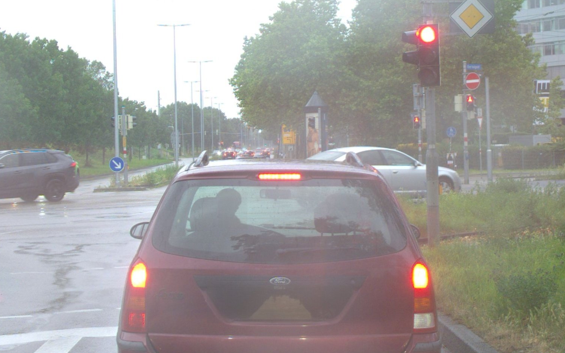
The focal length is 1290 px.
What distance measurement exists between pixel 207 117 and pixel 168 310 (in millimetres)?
939

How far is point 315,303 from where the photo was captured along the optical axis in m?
6.06

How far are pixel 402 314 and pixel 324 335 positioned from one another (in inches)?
15.1

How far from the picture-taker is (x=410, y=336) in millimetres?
6097

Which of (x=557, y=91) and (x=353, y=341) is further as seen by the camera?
(x=557, y=91)

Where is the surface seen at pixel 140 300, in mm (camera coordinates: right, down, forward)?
(-679, 594, 6164)

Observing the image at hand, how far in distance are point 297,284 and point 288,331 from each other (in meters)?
0.22

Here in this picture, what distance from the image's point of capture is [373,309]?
20.0 feet

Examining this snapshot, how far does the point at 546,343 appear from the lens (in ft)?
29.6

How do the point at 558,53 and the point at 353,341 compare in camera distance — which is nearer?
the point at 353,341

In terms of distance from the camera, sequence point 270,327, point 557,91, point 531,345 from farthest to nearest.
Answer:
1. point 531,345
2. point 557,91
3. point 270,327

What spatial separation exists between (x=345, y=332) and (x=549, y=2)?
234 cm

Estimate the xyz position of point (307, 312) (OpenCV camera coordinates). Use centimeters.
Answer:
(12, 64, 605)

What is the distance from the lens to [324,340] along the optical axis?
6.07 meters

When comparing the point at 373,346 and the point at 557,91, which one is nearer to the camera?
the point at 373,346

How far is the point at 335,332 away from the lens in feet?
20.0

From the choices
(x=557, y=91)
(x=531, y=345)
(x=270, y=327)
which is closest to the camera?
(x=270, y=327)

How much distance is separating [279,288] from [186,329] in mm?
477

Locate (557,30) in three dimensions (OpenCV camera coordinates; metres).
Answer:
(1.53, -0.80, 7.17)

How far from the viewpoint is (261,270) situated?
6.12 m

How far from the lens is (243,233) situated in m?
6.12

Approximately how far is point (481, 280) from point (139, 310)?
6.44m

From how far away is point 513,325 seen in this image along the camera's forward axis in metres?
9.94
